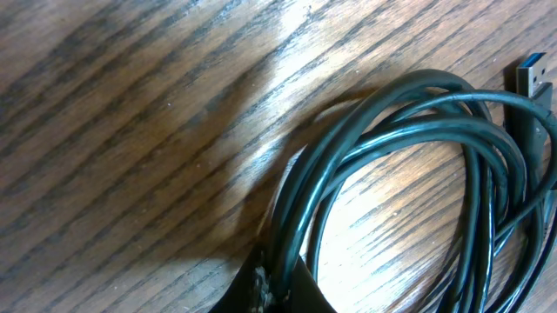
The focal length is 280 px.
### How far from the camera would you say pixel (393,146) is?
Around 93 millimetres.

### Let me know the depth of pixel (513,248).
Roughly 148 millimetres.

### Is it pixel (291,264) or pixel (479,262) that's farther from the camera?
That's pixel (479,262).

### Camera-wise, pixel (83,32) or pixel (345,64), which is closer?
Should be pixel (83,32).

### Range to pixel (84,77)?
66 millimetres, roughly.

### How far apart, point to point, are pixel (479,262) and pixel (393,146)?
About 87 millimetres, straight-line.

